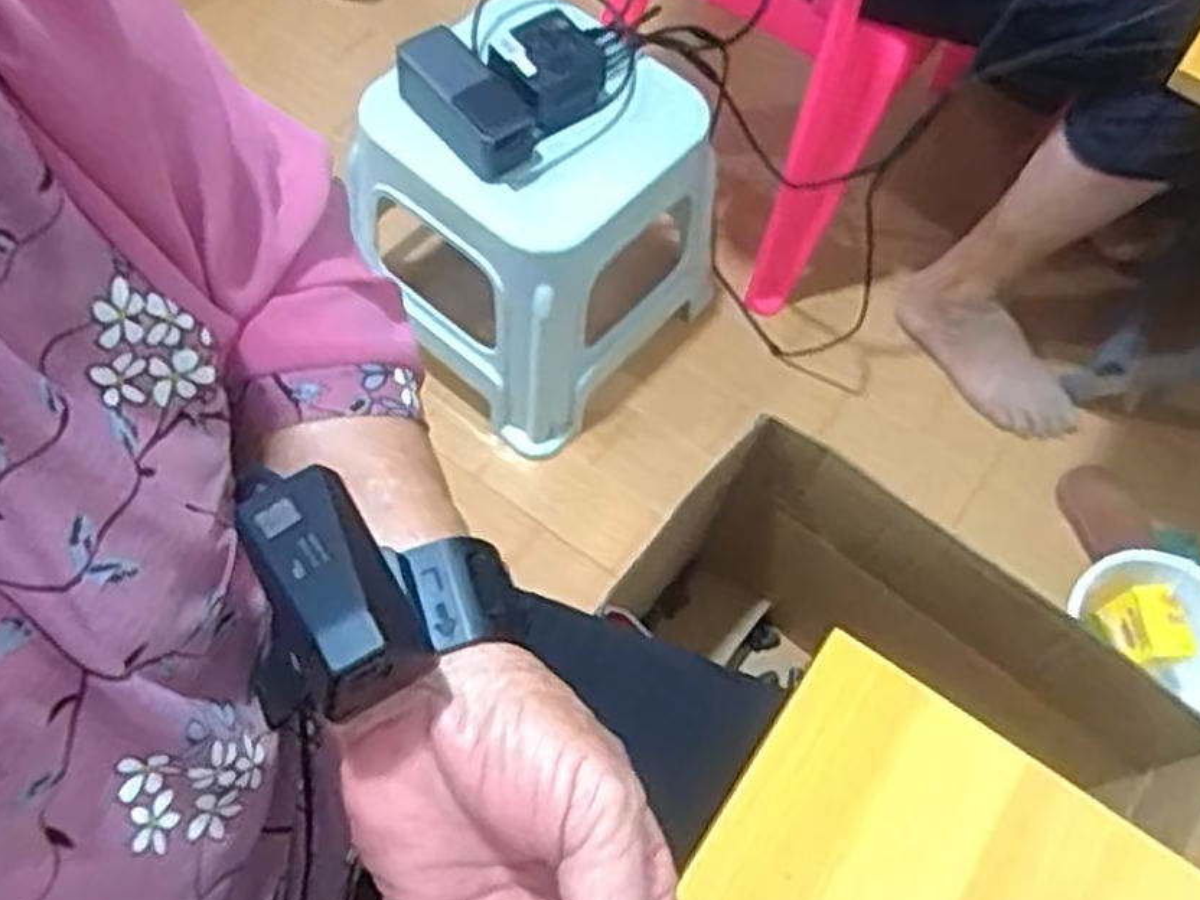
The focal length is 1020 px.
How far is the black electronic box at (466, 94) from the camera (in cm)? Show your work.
Endpoints: (404, 40), (525, 164)
True size ≈ 14.6 cm
Size in pixels = √((525 - 404)² + (164 - 40)²) = 173 px
Distance from the camera = focal length × true size / size in pixels = 1020 × 14.6 / 173 = 86.1 cm
